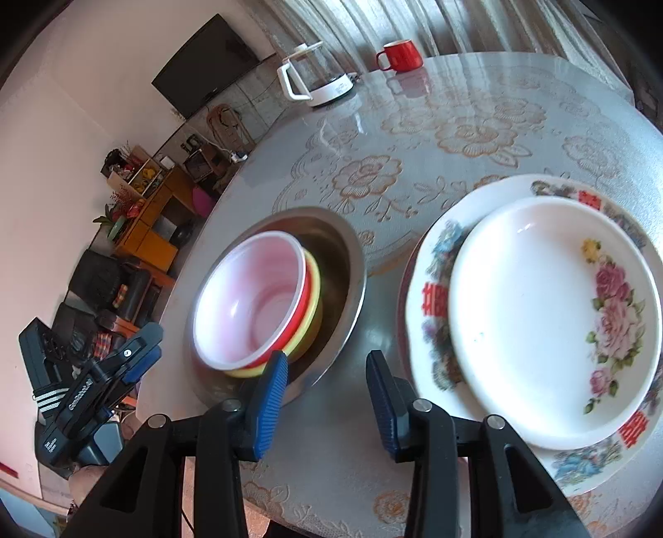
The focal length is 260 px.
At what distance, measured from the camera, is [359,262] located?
0.150 metres

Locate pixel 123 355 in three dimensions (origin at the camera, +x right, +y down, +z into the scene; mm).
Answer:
(-148, 49, 139)

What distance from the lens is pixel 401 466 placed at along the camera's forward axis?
0.404 ft

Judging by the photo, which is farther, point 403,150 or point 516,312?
point 403,150

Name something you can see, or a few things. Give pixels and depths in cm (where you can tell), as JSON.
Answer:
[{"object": "steel basin", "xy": [332, 232], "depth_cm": 18.3}, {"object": "red mug", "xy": [400, 56]}, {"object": "translucent pink bowl", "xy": [249, 302], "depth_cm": 23.3}, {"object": "large floral plate", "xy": [439, 257], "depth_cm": 14.1}, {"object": "glass kettle", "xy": [315, 79]}, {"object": "smaller white rose-patterned plate", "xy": [551, 315]}]

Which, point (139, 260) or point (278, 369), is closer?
point (278, 369)

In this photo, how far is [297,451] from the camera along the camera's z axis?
159mm

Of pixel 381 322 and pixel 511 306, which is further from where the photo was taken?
pixel 381 322

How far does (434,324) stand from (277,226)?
6.25 inches

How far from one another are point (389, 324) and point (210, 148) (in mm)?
2591

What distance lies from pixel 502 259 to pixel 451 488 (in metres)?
0.137

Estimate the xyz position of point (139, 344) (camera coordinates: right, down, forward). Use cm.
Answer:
(-14.4, 4.3, 15.5)

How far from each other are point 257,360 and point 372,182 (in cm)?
22.3

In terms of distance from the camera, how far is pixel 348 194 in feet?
0.904

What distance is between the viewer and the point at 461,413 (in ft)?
0.314

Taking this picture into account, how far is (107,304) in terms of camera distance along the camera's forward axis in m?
1.829

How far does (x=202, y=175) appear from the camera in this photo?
87.45 inches

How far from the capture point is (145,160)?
222.4 centimetres
